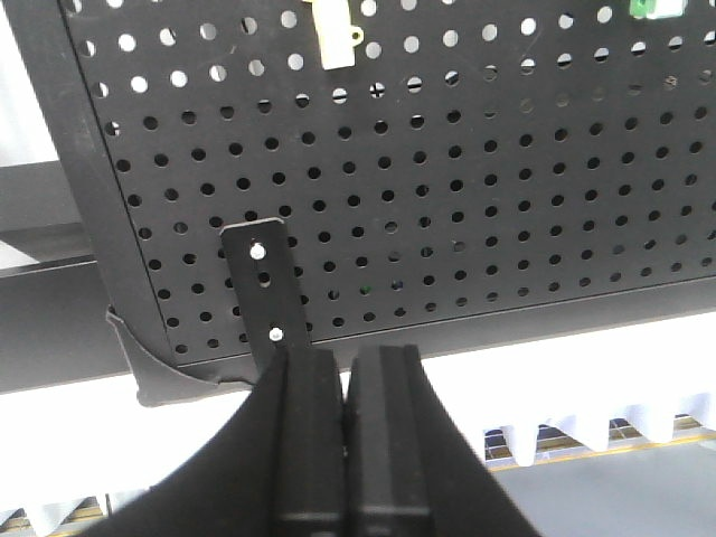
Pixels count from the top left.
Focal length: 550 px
Query: What is the distance between the camera and point [106, 250]? [metres]
Result: Roughly 0.250 metres
Query: Please report the distance between the lens and point [349, 90]. [metres]
Result: Roughly 0.232 metres
Query: what is distance between point [420, 102] and point [695, 256]
[metres]
Result: Roughly 0.166 metres
Query: How far from the camera would you say point [695, 256] is? [metres]
Result: Roughly 0.282 metres
